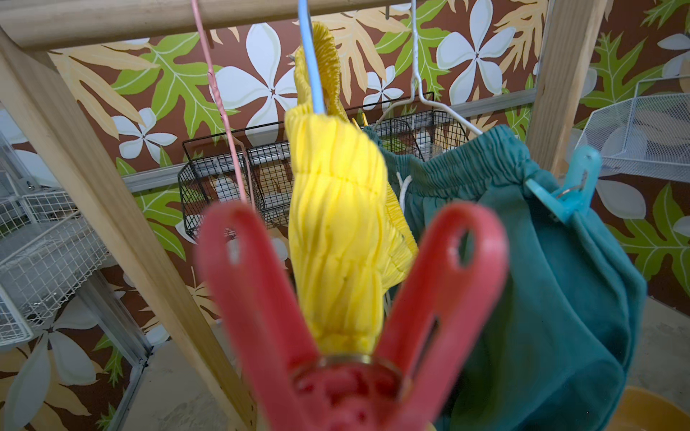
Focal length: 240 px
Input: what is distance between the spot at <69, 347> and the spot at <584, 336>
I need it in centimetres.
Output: 76.7 cm
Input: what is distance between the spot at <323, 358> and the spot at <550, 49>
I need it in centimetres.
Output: 41.1 cm
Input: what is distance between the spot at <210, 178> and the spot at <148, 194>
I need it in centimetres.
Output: 12.6 cm
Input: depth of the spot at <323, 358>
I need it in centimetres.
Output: 7.4 cm
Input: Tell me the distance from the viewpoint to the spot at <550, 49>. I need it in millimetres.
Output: 296 mm
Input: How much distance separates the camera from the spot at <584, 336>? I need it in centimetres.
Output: 13.2 cm
